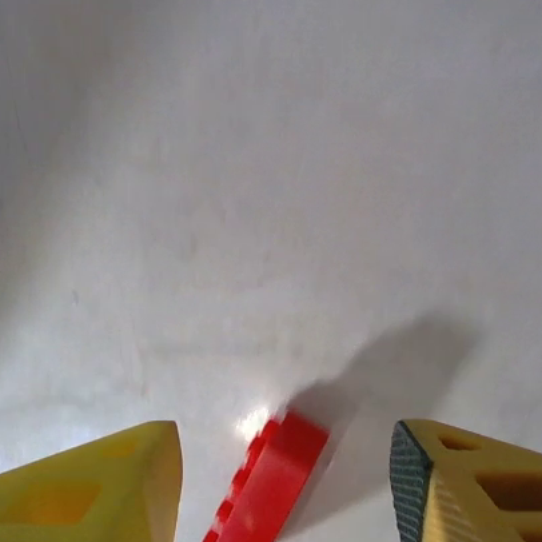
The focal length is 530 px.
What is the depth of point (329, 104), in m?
0.20
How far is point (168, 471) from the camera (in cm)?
8.5
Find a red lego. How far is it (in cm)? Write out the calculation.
Position in the image: (282, 455)
Opposite edges: (232, 482), (289, 510)
Size in the image = √((289 - 232)² + (510 - 482)²) = 64 px
Real size ≈ 2.4 cm
Depth = focal length × real size / size in the image = 530 × 2.4 / 64 = 19.9 cm
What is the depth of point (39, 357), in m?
0.26
